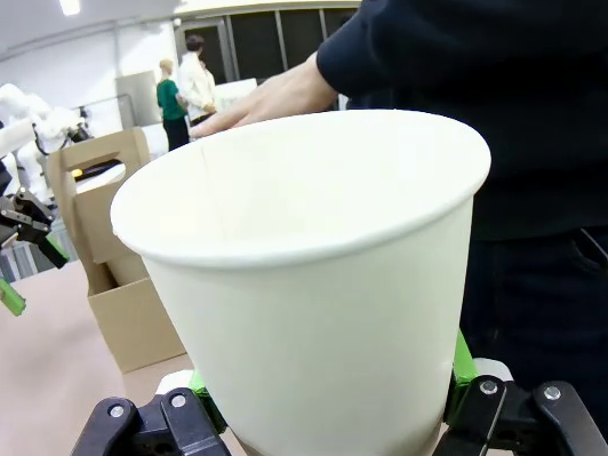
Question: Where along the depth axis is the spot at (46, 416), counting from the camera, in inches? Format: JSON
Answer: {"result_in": 12.6}

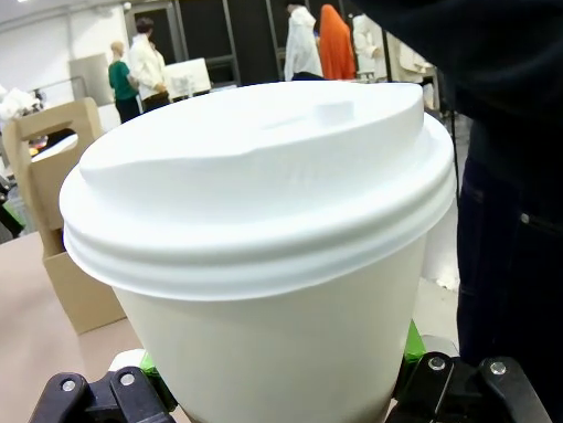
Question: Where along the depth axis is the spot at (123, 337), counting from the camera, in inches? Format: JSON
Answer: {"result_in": 14.2}

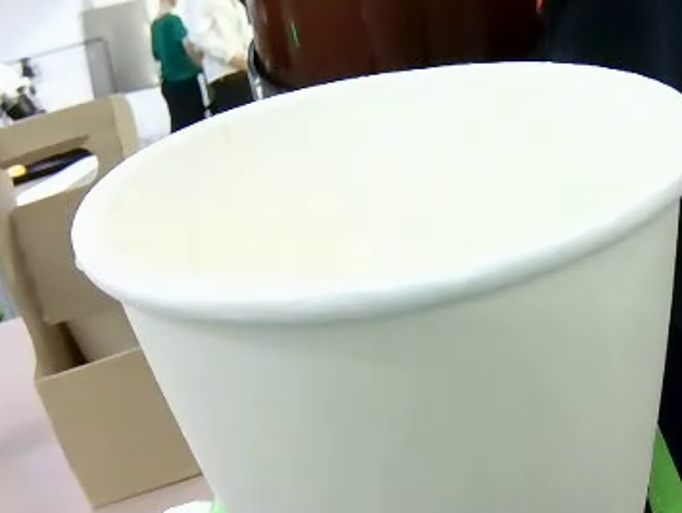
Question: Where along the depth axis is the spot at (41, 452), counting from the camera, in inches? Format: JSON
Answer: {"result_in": 18.5}

